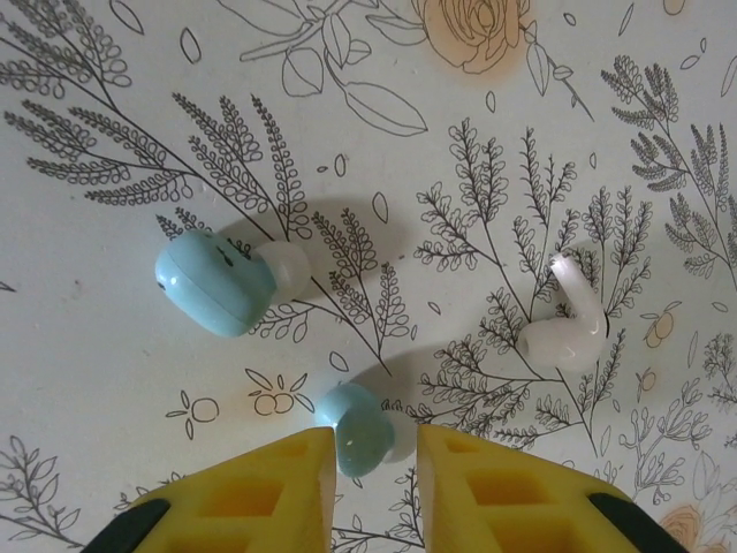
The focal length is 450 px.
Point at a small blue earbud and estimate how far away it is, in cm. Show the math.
Pixel: (359, 429)
Endpoints: (337, 385), (375, 467)
Span in pixels = √((375 − 337)² + (467 − 385)²) = 90 px
Actual span ≈ 2.0 cm
Depth = focal length × actual span / span in pixels = 450 × 2.0 / 90 = 10.0 cm
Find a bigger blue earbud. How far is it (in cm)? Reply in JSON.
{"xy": [219, 282], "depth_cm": 7.7}
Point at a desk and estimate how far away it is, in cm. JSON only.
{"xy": [92, 380], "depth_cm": 8.5}
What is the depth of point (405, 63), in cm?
9.5
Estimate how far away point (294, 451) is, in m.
0.08
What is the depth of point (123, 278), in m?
0.08
